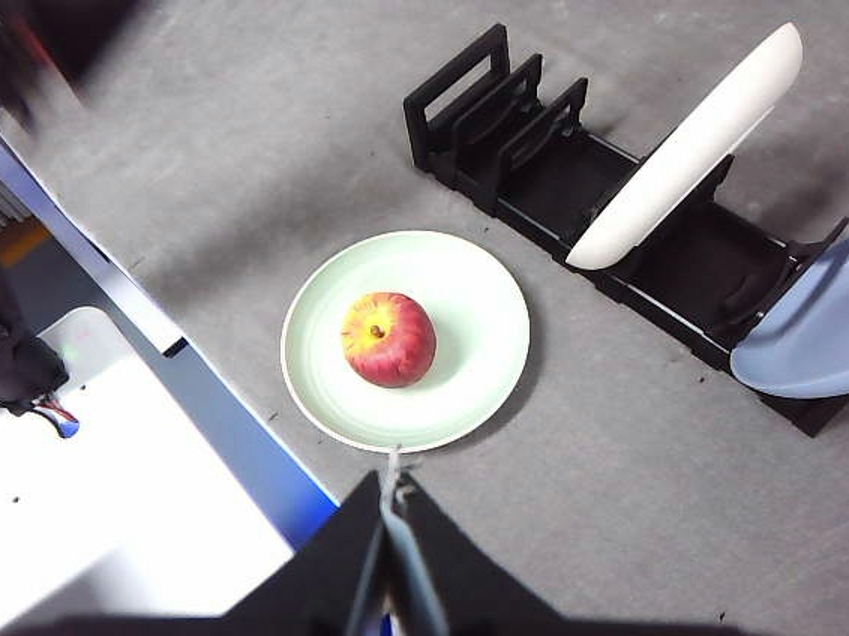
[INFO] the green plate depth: 0.562 m.
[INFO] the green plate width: 0.198 m.
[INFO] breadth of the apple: 0.069 m.
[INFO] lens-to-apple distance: 0.492 m.
